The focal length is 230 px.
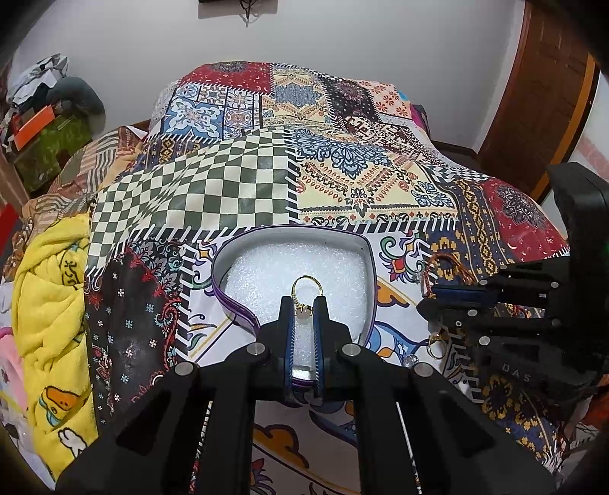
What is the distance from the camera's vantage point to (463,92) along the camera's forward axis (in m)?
1.211

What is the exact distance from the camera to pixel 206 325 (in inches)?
5.30

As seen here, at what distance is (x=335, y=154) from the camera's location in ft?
0.732

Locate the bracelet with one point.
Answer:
(445, 263)

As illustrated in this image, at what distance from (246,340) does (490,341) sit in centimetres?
14.2

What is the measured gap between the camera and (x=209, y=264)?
156mm

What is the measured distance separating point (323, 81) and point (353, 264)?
2.055 ft

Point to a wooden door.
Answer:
[548, 76]

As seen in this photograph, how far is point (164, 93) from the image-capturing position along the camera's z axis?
16.09 inches

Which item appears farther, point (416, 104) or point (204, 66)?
point (416, 104)

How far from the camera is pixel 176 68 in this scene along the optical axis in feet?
2.820

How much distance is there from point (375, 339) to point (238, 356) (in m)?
0.100

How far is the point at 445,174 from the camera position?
280 mm

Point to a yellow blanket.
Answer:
(50, 305)

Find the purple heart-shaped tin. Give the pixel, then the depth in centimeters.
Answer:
(364, 248), 15.0 centimeters

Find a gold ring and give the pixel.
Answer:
[434, 339]

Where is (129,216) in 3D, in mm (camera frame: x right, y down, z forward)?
(-191, -31, 201)

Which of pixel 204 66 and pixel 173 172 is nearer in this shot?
pixel 173 172

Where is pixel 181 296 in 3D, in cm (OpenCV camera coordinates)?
(-8.6, 3.6, 14.4)

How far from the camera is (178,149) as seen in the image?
0.340 metres

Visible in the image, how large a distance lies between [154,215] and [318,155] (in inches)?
6.21

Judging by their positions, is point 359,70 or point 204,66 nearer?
point 204,66
